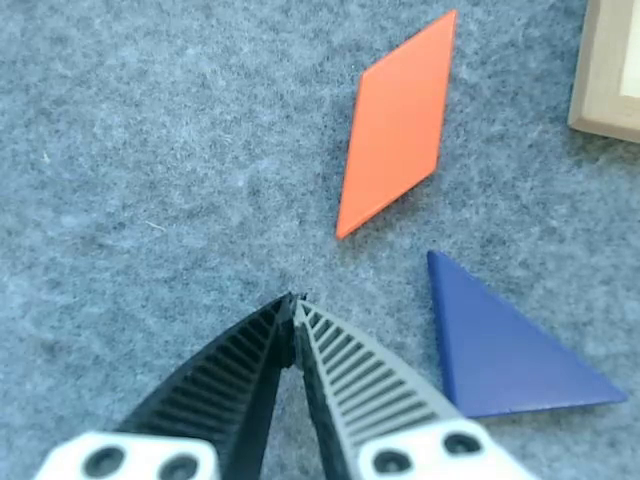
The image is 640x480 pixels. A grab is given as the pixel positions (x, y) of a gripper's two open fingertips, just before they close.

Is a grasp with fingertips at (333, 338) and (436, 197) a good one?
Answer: No

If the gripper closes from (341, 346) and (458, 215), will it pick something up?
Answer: No

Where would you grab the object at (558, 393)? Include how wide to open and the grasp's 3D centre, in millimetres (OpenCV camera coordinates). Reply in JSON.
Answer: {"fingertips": [[433, 437], [547, 287]], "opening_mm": 53, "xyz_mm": [48, 34, 127]}

